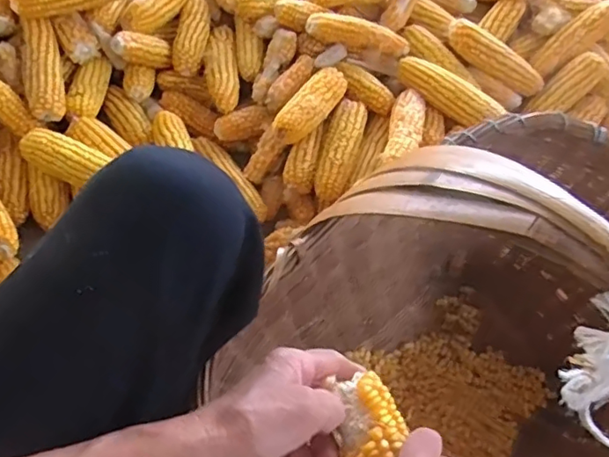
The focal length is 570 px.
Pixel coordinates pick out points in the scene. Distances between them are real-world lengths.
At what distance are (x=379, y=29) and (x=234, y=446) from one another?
0.695m

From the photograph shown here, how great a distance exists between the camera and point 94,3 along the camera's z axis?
829mm

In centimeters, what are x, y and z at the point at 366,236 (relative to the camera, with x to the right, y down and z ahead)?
(6.9, 0.9, 63.3)

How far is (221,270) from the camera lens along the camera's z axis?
34.1 centimetres

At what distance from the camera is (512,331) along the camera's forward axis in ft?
2.422

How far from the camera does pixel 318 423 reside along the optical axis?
333 millimetres

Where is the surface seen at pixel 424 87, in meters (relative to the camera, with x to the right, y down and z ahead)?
(0.175, -0.206, 0.834)

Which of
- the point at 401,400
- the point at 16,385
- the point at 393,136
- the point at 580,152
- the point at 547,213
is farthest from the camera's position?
the point at 393,136

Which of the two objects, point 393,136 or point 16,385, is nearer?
point 16,385

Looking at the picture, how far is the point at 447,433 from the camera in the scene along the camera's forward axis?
2.259ft

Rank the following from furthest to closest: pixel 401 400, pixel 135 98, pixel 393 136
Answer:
pixel 135 98
pixel 393 136
pixel 401 400

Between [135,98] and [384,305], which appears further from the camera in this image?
[135,98]

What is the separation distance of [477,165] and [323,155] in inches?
15.76

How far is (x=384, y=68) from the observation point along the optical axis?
2.896 feet

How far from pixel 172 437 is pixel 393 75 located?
0.706m

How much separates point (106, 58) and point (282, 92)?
276 mm

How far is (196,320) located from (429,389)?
1.463 ft

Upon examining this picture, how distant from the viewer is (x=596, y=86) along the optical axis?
86.5 centimetres

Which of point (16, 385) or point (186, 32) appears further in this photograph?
point (186, 32)

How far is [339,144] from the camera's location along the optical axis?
791 millimetres

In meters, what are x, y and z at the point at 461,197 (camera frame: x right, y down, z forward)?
(0.109, -0.022, 0.395)

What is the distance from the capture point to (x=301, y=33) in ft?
2.847

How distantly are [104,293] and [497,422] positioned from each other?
562 mm
